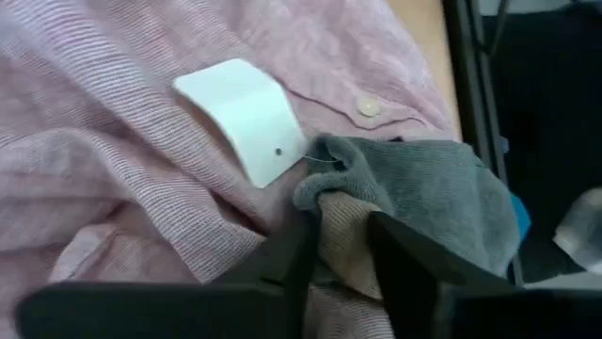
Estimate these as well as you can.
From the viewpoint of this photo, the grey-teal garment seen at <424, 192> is 12.5 cm away.
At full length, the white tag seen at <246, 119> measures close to 5.0 cm.
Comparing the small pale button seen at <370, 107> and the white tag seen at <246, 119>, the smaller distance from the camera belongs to the white tag.
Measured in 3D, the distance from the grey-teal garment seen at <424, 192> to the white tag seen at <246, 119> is 7.7 cm.
